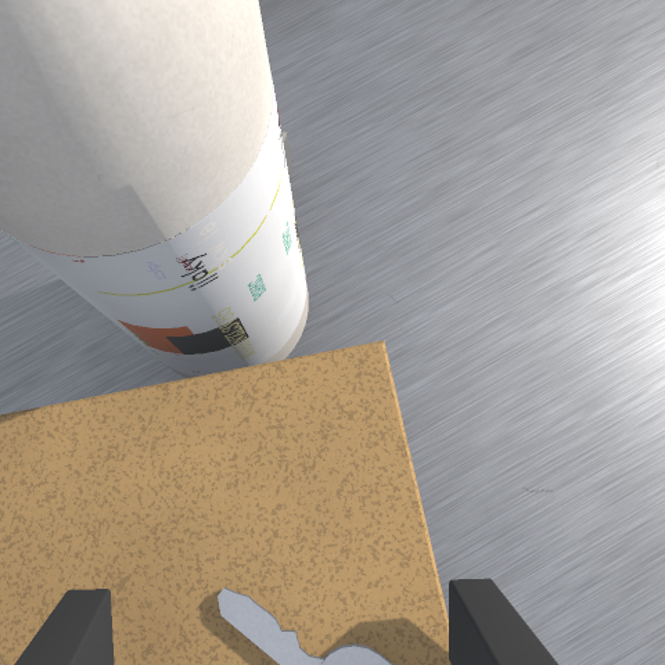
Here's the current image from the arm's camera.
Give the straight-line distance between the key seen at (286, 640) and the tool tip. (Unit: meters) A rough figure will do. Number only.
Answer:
0.01
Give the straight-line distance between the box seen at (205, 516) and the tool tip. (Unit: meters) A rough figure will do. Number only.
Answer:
0.03
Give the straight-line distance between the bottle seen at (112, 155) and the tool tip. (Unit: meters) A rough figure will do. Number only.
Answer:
0.10
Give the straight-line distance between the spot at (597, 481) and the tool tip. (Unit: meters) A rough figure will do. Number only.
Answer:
0.12
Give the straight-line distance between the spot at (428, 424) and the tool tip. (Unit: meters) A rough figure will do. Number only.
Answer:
0.10
